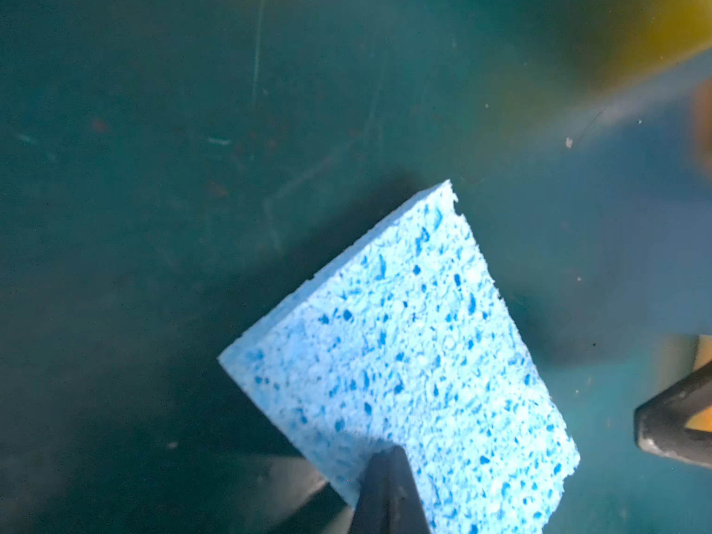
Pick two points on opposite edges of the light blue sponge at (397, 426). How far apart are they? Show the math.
Actual size ~ 7.0 cm
Opposite edges: (330, 481), (516, 330)
Size in pixels = sqrt((516 - 330)**2 + (481 - 330)**2) = 240 px
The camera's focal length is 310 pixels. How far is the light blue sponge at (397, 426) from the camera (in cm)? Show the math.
Depth = focal length * actual size / size in pixels = 310 * 7.0 / 240 = 9.0 cm
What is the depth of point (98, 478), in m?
0.07
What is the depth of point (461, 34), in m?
0.12
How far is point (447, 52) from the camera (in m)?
0.11
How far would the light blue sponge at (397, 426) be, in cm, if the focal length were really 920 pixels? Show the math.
Depth = focal length * actual size / size in pixels = 920 * 7.0 / 240 = 26.8 cm
